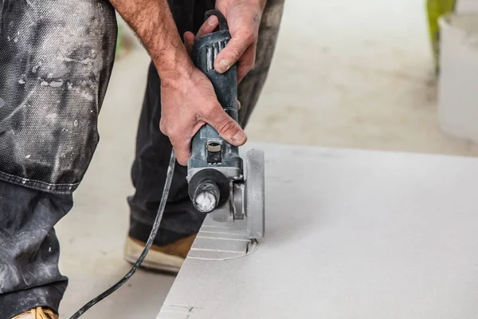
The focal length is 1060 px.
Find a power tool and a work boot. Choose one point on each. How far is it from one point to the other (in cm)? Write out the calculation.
Power tool: at (221, 155), depth: about 144.1 cm
Work boot: at (159, 254), depth: about 181.8 cm
Offset across the image: about 20.2 cm
Depth offset = 181.8 - 144.1 = 37.7 cm
Straight-line distance = sqrt(offset across the image^2 + depth offset^2) = sqrt(20.2^2 + 37.7^2) = 42.8 cm
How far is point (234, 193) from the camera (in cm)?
143.2
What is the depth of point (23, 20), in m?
1.365
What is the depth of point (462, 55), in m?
2.358
